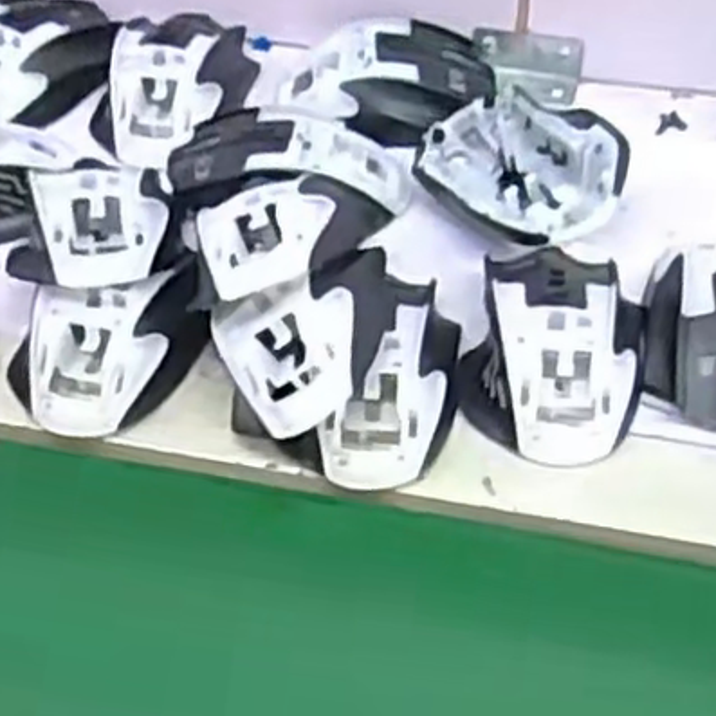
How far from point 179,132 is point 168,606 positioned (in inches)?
10.78

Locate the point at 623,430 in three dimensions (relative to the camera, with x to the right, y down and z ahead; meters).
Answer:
(0.108, 0.030, 0.453)

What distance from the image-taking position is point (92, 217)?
49.6 centimetres

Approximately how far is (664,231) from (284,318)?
8.17 inches

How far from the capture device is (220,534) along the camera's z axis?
0.44 meters

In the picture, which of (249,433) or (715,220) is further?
(715,220)

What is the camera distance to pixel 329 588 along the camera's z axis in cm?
43.8

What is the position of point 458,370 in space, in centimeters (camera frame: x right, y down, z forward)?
(4.4, 0.6, 48.2)

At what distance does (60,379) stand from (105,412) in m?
0.03

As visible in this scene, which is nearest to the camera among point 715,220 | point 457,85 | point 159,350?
point 159,350

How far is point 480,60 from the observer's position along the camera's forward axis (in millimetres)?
623

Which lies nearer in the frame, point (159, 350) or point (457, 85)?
point (159, 350)

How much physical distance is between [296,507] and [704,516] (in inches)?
6.36

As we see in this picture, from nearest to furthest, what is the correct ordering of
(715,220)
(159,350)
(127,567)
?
(127,567), (159,350), (715,220)

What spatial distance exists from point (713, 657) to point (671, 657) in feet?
0.05

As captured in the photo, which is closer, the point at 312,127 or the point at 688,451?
the point at 688,451

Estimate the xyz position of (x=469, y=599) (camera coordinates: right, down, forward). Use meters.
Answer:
(0.045, 0.097, 0.438)

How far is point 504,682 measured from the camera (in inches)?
16.64

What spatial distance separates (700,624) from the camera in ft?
1.35

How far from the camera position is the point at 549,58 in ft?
2.06

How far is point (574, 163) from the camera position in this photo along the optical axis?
53.8cm

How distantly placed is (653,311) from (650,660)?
154 mm

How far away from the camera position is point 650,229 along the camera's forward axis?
0.55 m
